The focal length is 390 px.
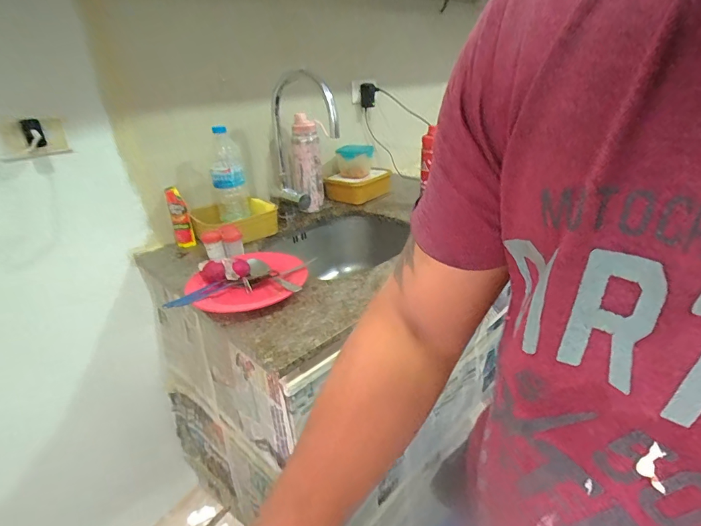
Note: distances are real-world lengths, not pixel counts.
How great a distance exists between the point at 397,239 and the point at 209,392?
613mm

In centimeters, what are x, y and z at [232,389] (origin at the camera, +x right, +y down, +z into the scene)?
(-23.3, 25.0, 76.8)

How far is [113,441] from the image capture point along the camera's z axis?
110.2 cm

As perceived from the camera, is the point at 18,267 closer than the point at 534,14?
No

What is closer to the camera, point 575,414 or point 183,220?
point 575,414

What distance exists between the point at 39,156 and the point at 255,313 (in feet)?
1.74

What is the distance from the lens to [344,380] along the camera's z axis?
329mm

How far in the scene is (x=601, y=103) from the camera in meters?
0.17

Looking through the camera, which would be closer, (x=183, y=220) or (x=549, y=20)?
(x=549, y=20)

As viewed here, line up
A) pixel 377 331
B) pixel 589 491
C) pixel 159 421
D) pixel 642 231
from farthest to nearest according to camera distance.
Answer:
1. pixel 159 421
2. pixel 377 331
3. pixel 589 491
4. pixel 642 231

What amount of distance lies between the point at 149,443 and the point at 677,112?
1.37 metres

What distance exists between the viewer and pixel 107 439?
109.3cm

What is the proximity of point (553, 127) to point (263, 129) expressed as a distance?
1077mm

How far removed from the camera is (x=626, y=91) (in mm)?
162

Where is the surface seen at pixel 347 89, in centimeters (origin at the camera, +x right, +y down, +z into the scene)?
(-0.9, -54.9, 123.4)

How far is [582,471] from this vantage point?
0.21 meters

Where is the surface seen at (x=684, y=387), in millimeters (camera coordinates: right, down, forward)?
(143, 53, 167)

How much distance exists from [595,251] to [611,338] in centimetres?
4.4

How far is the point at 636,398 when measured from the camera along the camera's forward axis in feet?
0.59

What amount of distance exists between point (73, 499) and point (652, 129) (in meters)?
1.44

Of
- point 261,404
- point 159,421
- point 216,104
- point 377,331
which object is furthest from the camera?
point 216,104

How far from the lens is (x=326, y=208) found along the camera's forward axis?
1.15 m

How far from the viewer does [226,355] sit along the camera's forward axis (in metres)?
0.74
